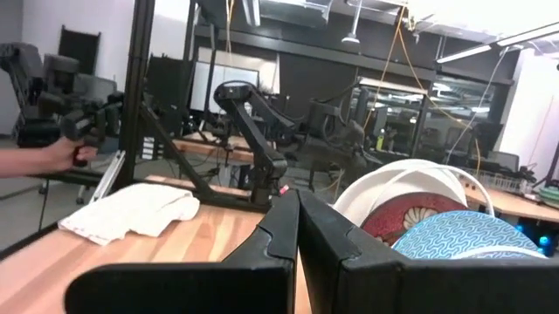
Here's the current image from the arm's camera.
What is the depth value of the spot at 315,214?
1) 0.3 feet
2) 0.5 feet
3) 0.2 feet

1) 0.3 feet

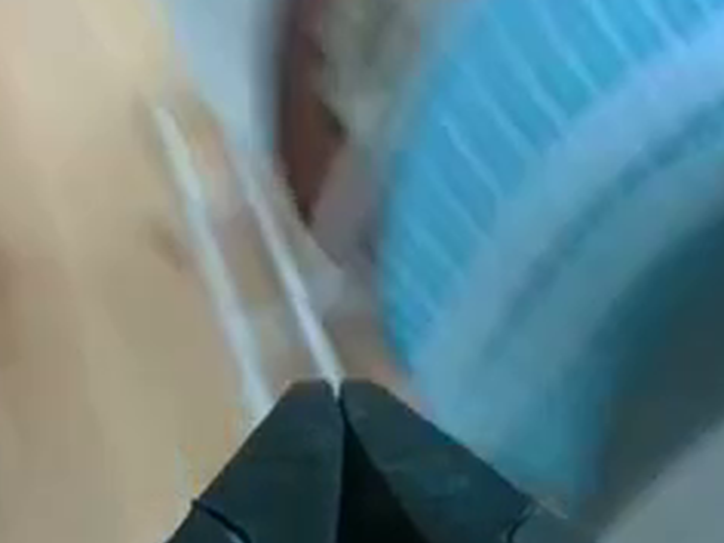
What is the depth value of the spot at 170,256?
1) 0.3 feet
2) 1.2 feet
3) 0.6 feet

2) 1.2 feet

